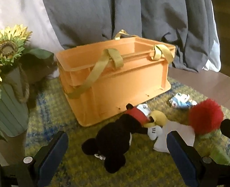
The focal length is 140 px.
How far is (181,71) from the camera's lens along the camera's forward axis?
1.763 feet

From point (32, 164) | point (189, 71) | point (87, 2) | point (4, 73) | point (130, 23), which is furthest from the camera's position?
point (189, 71)

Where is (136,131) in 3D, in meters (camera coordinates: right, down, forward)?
(0.037, 0.064, 0.223)

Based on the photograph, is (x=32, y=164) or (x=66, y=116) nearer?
(x=32, y=164)

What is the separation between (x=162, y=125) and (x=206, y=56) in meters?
0.448

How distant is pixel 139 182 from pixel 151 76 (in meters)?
0.250

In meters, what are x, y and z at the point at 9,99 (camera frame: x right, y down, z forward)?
(-0.233, 0.012, 0.232)

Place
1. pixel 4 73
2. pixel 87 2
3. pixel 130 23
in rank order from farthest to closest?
1. pixel 130 23
2. pixel 87 2
3. pixel 4 73

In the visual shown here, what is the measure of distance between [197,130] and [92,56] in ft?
1.140

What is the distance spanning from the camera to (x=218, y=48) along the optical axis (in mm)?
484

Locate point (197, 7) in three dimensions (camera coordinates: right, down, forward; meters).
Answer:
(0.327, -0.344, 0.382)

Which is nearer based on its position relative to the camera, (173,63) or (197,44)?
(197,44)

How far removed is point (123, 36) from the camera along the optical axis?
44.7 cm

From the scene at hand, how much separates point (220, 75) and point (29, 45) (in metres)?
0.782

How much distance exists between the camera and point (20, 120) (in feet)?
0.894

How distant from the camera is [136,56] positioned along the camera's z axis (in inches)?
10.87

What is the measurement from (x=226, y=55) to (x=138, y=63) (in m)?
0.522

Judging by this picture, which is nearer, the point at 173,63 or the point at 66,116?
the point at 66,116

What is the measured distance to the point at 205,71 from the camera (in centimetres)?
53.5

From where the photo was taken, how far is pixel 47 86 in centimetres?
41.9

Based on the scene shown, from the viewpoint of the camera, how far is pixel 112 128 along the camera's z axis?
0.219 meters

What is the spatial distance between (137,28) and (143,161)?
0.464 metres

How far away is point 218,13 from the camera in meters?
0.412
